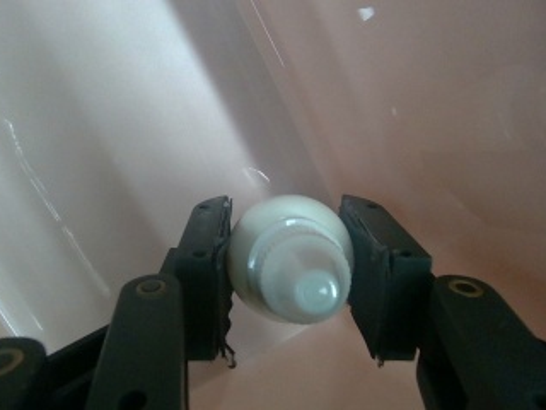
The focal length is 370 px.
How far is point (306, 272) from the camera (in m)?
0.077
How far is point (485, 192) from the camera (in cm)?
16.9
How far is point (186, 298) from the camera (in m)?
0.075
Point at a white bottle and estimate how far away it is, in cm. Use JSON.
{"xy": [290, 245], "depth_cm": 7.9}
